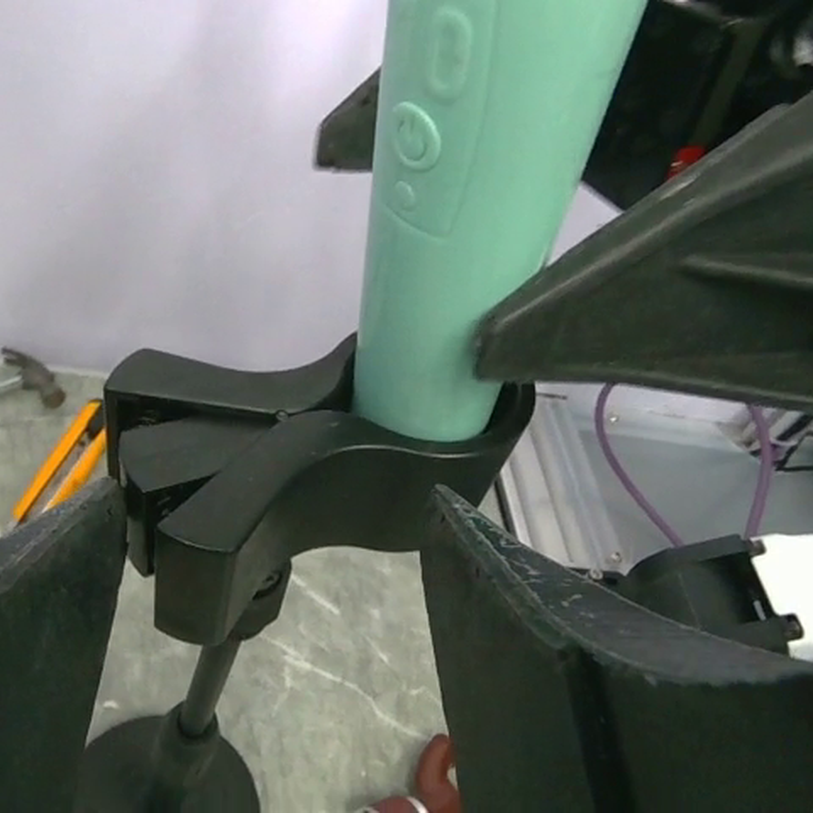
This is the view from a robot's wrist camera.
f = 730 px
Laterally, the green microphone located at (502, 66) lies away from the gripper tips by 3.4 centimeters to the right.
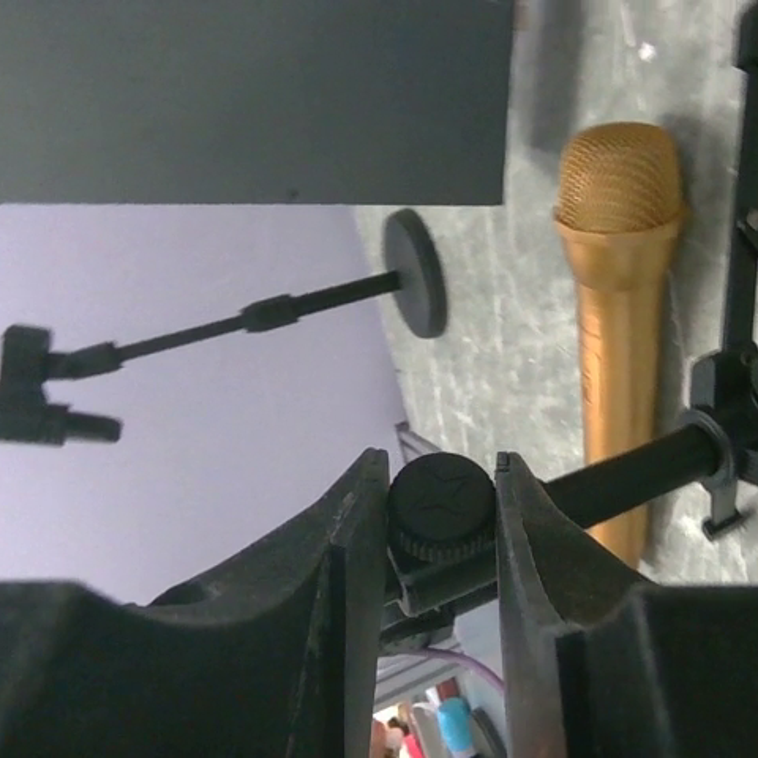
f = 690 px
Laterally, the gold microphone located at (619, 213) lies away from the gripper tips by 5.7 centimeters to the right.
